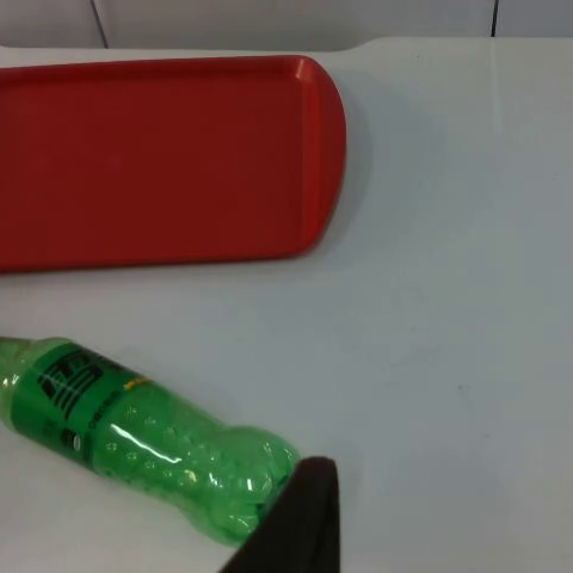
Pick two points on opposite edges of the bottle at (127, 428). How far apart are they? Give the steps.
Real size ≈ 5.5 cm
Edge pixels: (104, 475), (151, 381)
Size in pixels = √((151 - 104)² + (475 - 381)²) = 105 px
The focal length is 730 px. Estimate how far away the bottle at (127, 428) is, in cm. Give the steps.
Depth = focal length × real size / size in pixels = 730 × 5.5 / 105 = 38.2 cm
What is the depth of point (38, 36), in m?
0.76
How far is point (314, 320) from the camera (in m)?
0.50
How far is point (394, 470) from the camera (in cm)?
42.5
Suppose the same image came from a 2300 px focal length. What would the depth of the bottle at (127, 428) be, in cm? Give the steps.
Depth = focal length × real size / size in pixels = 2300 × 5.5 / 105 = 120.5 cm
